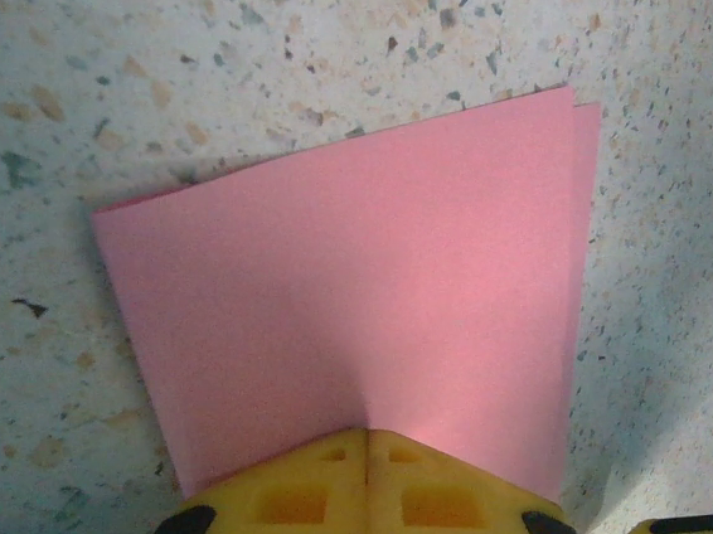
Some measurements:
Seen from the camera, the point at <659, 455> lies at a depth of 19.9 cm.
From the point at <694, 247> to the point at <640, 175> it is 5.4 cm.
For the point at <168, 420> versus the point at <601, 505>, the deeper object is the point at <601, 505>.
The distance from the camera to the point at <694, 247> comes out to 16.0 cm.
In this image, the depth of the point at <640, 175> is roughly 12.6 cm.
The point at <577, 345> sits 13.1 cm from the camera.
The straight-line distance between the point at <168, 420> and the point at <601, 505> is 17.3 cm.
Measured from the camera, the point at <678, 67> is 12.2 cm away.
